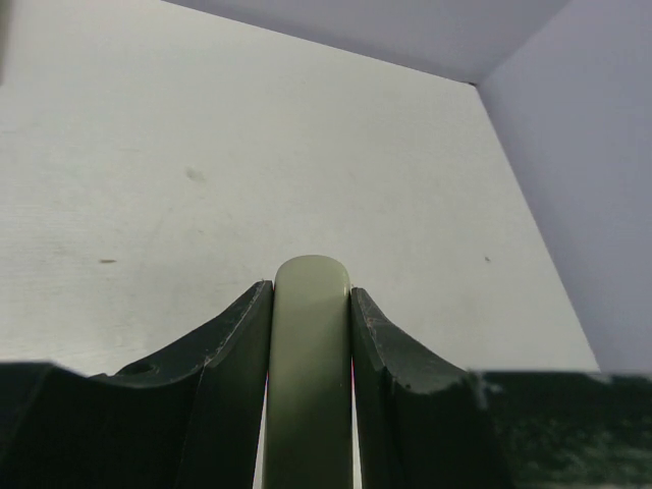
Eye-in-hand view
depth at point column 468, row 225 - 635mm
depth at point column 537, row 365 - 584mm
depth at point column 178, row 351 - 84mm
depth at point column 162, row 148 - 425mm
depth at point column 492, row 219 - 675mm
